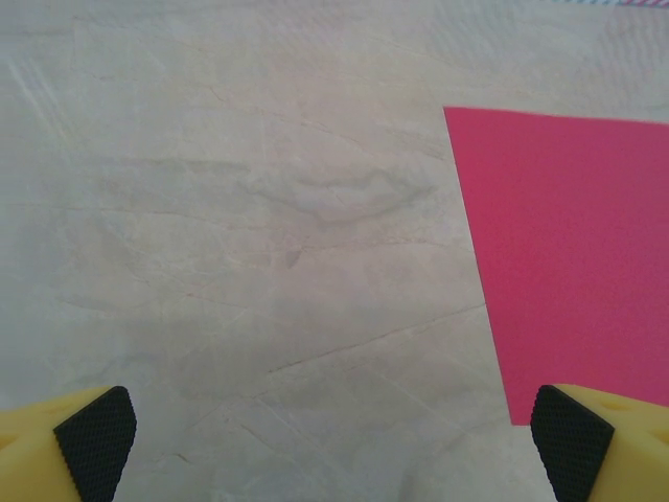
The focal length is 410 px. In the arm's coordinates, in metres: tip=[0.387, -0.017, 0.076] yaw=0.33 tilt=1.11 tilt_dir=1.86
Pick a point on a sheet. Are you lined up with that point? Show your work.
Sheet: at (570, 263)
Spot straight below the gripper: (316, 460)
Error right in the picture ≈ 0.119 m
Error up in the picture ≈ 0.086 m
Picture right, in the arm's axes = (cos(yaw), sin(yaw)) = (cos(0.33), sin(0.33)) = (0.946, 0.324)
Picture up, in the arm's axes = (-sin(yaw), cos(yaw)) = (-0.324, 0.946)
Move = error right · picture right + error up · picture up = 0.119 · (0.946, 0.324) + 0.086 · (-0.324, 0.946) = (0.085, 0.120) m
Target = tip + move = (0.387, -0.017) + (0.085, 0.120) = (0.472, 0.103) m
Length of the move = √(0.085² + 0.120²) = 0.147 m
Lined up (within 0.02 m)? 0.147 ≥ 0.02, so no
